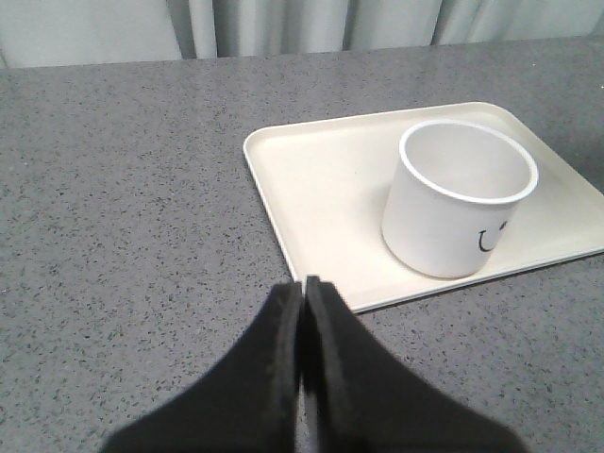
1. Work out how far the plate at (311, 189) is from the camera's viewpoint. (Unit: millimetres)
412 millimetres
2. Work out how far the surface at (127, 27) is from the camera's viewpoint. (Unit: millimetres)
524 millimetres
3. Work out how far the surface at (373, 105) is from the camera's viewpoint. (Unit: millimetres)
530 millimetres
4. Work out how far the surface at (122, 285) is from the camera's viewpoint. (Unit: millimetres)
323 millimetres
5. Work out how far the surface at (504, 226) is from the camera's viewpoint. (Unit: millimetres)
313 millimetres
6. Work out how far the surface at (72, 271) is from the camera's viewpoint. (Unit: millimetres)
329 millimetres
